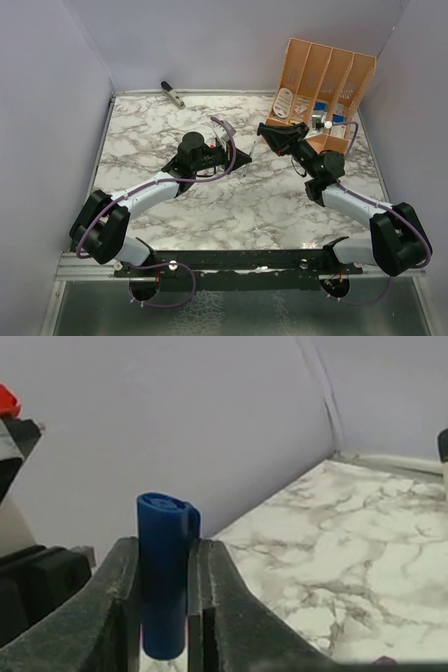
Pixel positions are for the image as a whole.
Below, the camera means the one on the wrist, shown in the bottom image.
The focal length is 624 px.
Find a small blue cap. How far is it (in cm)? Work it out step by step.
Position in the image: (163, 593)
Edge pixels: (168, 496), (168, 660)
Span in the image = 660 − 496 = 164 px
True span ≈ 4.2 cm
Depth = focal length × true span / span in the image = 624 × 4.2 / 164 = 16.0 cm
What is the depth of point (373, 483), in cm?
80.5
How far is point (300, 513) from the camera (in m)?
0.815
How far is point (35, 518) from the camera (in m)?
0.773
